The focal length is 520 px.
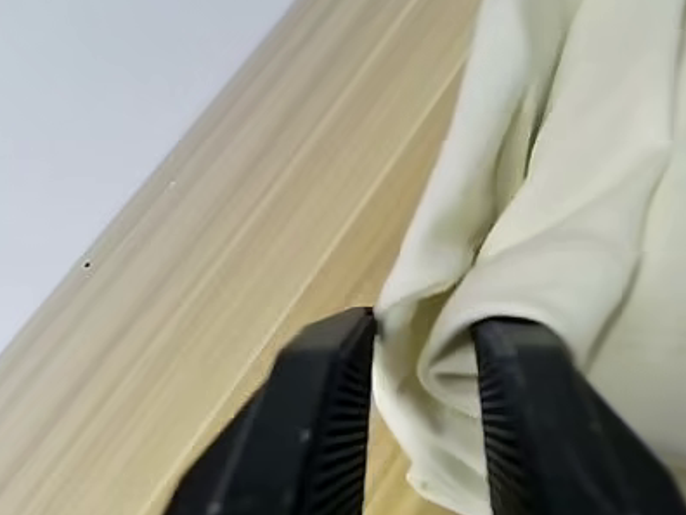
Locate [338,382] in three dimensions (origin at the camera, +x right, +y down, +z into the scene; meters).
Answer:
(0.000, 0.017, 0.073)

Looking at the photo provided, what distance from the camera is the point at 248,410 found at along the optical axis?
0.226ft

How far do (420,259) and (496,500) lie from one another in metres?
0.046

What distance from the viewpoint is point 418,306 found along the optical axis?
3.85 inches

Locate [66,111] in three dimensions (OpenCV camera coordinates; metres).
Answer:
(-0.216, -0.116, 0.448)

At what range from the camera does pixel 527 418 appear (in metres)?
0.061

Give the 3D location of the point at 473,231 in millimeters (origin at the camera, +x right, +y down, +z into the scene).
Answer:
(29, -6, 112)

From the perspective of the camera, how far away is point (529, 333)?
76 millimetres

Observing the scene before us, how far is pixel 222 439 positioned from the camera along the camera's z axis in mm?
66

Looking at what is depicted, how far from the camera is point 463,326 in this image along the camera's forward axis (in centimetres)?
9.2

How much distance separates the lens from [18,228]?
45.4 cm

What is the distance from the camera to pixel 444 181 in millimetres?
116

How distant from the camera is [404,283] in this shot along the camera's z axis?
9.8 centimetres
